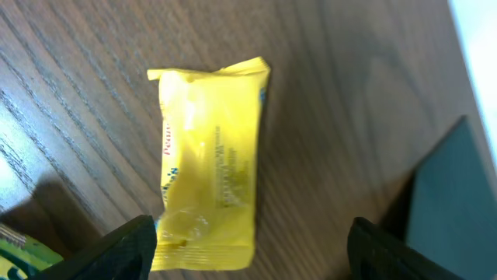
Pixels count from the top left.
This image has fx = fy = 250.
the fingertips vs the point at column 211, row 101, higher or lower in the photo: Lower.
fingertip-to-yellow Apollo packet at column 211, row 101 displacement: Left 0.7 inches, up 1.4 inches and forward 1.8 inches.
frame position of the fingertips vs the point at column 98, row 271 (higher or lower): Higher.
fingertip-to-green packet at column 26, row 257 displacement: Left 3.7 inches, down 0.7 inches and forward 0.1 inches.
